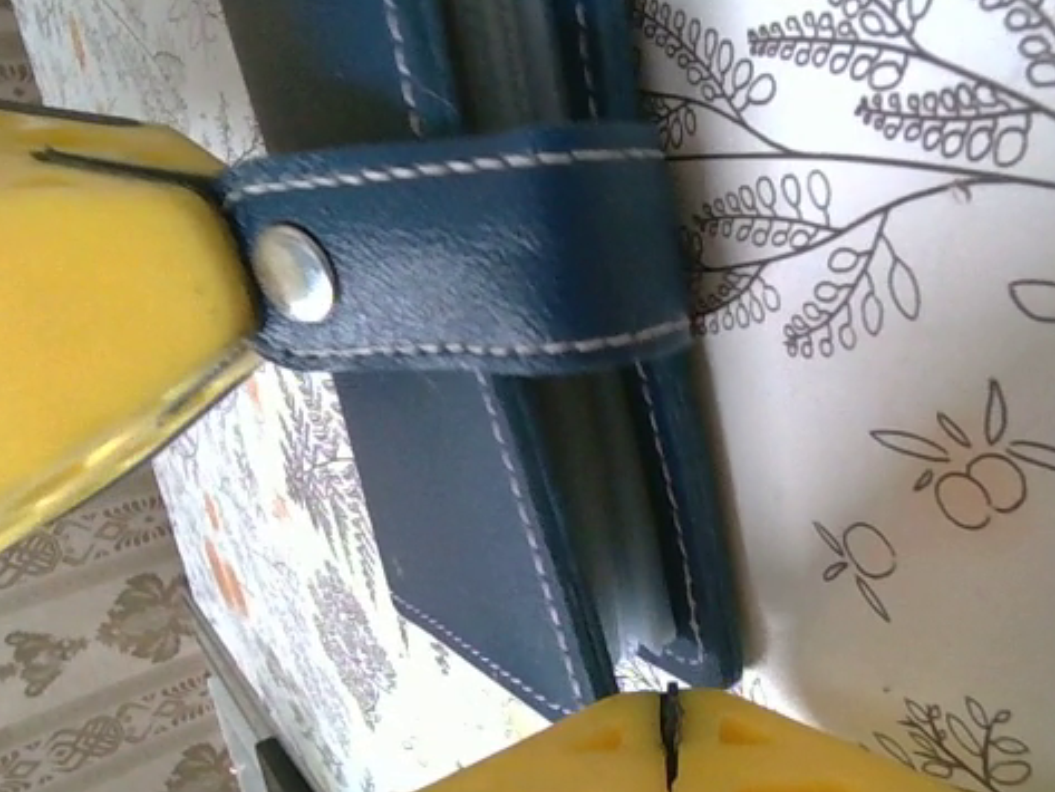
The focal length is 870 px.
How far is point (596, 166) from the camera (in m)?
0.071
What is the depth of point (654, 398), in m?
0.091
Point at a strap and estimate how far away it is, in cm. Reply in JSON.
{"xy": [473, 279], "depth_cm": 7.3}
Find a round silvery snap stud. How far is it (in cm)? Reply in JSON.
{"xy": [293, 275], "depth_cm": 8.2}
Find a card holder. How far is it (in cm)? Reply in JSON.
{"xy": [465, 514], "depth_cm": 10.4}
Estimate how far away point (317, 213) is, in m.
0.078
